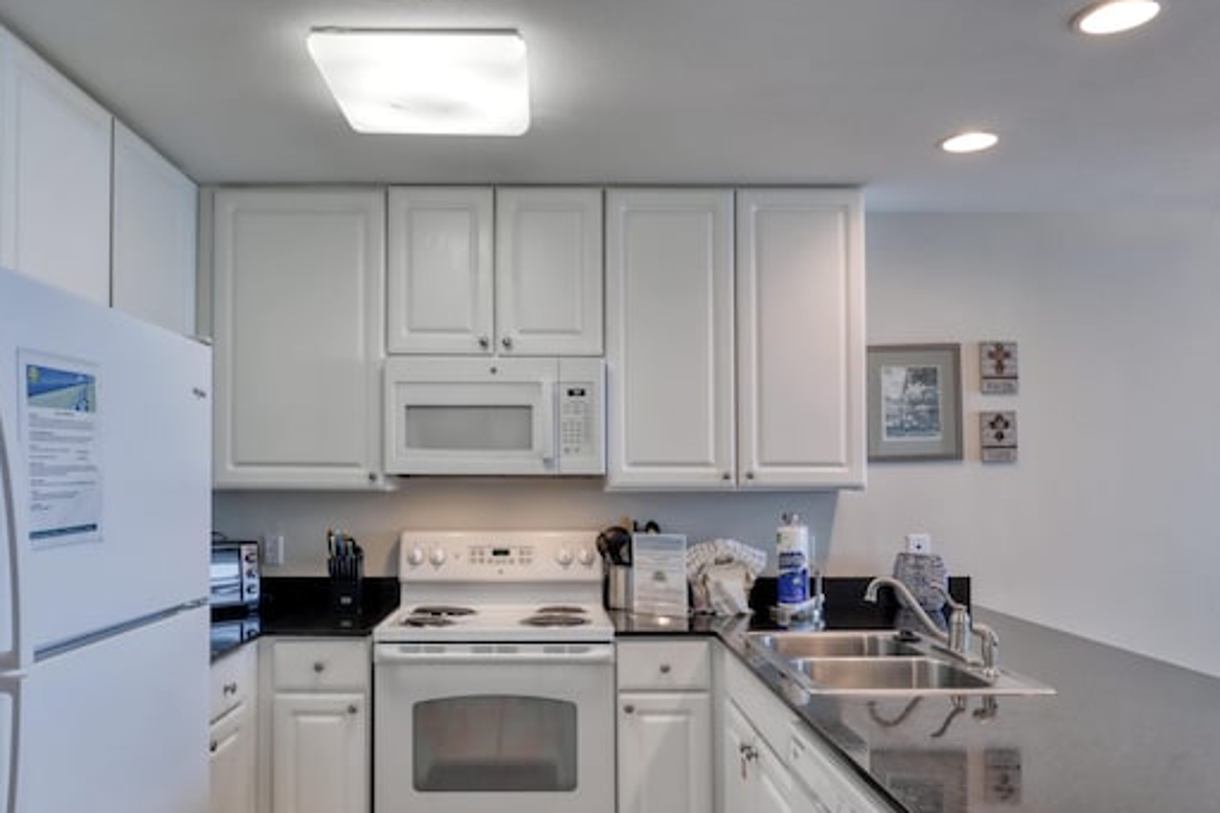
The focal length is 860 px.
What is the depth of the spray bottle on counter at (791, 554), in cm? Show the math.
Opposite edges: (792, 513), (793, 606)
Actual size: about 29.8 cm
Size in the image = sqrt((793 - 792)^2 + (606 - 513)^2) = 93 px
Distance = focal length * actual size / size in the image = 860 * 29.8 / 93 = 275.6 cm
